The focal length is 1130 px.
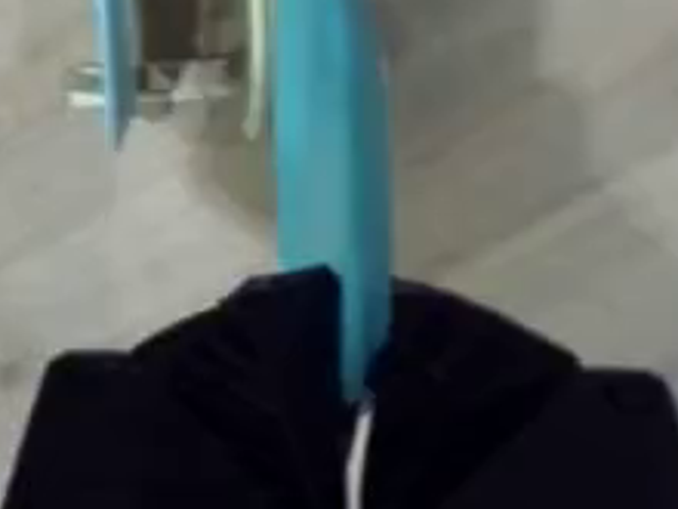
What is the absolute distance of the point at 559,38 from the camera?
460 mm

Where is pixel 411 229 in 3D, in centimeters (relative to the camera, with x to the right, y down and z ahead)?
(3.0, -1.0, 47.1)

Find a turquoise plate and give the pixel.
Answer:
[334, 84]

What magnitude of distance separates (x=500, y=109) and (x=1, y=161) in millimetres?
207

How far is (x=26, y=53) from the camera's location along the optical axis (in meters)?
0.458

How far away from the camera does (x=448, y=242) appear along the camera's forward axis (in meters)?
0.471

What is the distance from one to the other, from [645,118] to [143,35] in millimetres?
209

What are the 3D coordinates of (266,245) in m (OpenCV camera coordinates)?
(-0.030, -0.004, 0.469)

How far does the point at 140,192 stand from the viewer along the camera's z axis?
0.467 m

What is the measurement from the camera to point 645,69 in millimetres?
462

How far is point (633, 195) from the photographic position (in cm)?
47.0

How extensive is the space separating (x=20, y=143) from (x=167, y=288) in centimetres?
8.5

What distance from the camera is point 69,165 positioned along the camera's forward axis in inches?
18.30

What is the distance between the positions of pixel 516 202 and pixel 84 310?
0.186 metres

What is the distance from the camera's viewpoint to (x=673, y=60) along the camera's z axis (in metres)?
0.462
